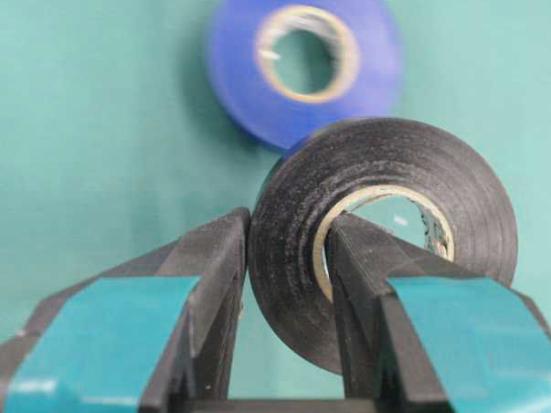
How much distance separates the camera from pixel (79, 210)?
approx. 22.3 cm
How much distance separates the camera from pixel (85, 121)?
approx. 22.5 cm
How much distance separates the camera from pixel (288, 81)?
approx. 23.9 cm
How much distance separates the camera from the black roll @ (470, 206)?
approx. 13.8 cm
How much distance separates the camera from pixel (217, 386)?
approx. 12.3 cm
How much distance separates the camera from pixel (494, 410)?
approx. 6.6 cm
